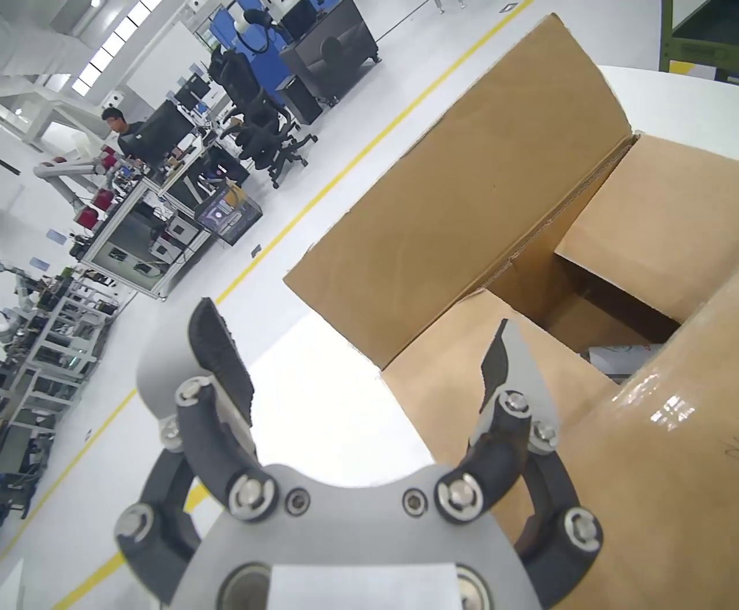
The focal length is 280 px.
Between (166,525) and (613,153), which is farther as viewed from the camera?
(613,153)

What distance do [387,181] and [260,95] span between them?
120.14 inches

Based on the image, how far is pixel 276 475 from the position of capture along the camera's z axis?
64mm

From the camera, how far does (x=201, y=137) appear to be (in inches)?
116.19

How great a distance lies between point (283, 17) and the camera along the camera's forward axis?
2664 millimetres

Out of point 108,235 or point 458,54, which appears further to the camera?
point 108,235

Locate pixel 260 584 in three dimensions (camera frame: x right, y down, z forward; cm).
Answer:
(-2.0, 5.5, 5.1)

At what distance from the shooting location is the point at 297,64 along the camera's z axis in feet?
9.771

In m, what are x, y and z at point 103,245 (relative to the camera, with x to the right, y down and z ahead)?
(-2.753, -0.680, 2.815)

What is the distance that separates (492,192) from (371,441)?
351mm

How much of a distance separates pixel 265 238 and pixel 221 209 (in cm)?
64.3

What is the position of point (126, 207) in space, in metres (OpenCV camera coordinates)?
(-2.415, -1.048, 2.721)

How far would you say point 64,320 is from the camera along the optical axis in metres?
3.798

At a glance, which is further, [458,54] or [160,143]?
[160,143]

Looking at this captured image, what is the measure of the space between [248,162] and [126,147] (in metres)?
1.534

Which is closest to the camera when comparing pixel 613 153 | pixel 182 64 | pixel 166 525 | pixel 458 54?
pixel 166 525

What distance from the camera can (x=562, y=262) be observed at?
26.6cm

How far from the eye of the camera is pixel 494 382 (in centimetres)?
10.1

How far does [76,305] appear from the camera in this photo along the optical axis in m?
3.930

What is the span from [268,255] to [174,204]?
1.408 m

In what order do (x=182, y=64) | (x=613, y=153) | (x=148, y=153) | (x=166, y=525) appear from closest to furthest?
(x=166, y=525) → (x=613, y=153) → (x=148, y=153) → (x=182, y=64)

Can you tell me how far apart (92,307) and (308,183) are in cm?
426.8

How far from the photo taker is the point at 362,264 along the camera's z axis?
0.740 feet
